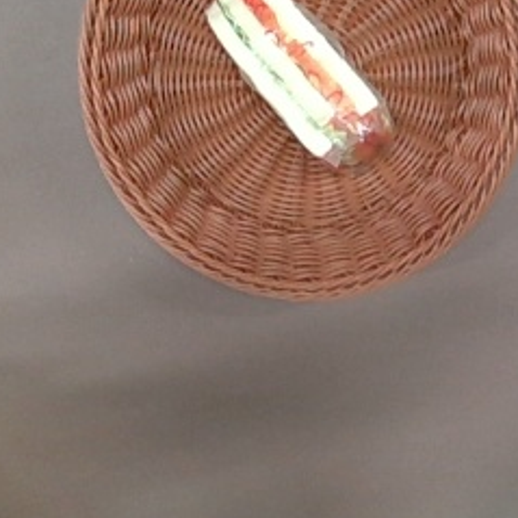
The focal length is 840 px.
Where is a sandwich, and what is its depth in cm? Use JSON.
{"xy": [295, 61], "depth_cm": 49.9}
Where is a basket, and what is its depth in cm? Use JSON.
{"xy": [172, 176], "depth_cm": 59.5}
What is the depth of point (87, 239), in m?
0.630
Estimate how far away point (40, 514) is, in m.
0.709
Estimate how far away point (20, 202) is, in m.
0.619
